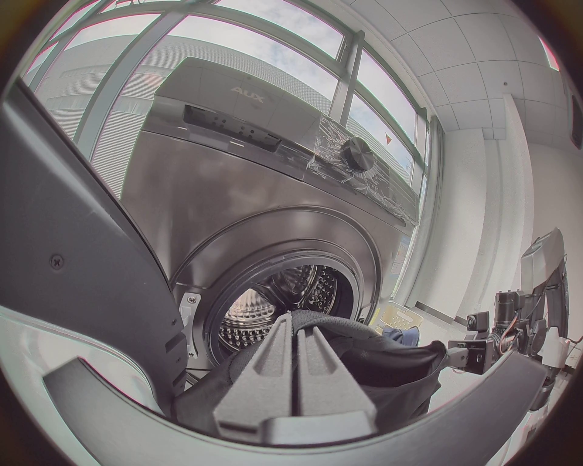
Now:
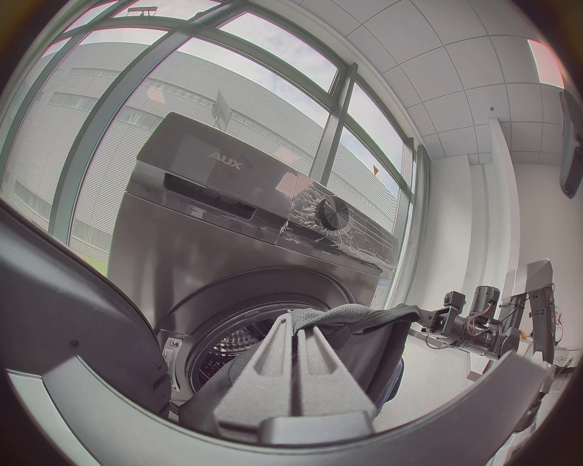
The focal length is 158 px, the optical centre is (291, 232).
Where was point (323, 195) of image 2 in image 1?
[347, 136]
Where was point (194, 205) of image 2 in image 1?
[215, 138]
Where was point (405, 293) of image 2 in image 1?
[418, 267]
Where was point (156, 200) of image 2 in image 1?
[174, 134]
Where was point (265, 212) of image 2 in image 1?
[290, 144]
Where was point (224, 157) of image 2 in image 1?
[246, 92]
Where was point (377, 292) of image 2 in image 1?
[400, 250]
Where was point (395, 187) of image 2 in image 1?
[409, 157]
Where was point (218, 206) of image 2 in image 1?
[241, 138]
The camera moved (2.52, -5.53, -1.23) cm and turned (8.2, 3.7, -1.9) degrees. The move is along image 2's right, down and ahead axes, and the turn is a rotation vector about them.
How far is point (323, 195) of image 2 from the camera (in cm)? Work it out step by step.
Same point in image 1: (347, 136)
Lens distortion: too large to triangulate
Depth ~ 26.0 cm
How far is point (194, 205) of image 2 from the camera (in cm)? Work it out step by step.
Same point in image 1: (215, 138)
Lens distortion: too large to triangulate
Depth ~ 16.9 cm
